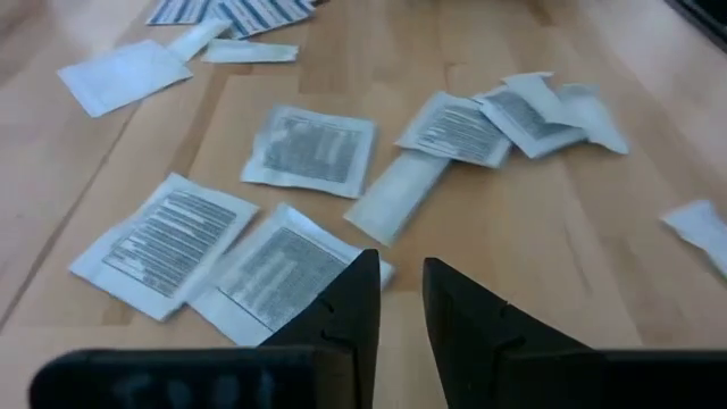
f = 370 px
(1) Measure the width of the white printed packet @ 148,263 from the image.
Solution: 56 mm
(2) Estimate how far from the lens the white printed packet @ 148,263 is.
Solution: 140 mm
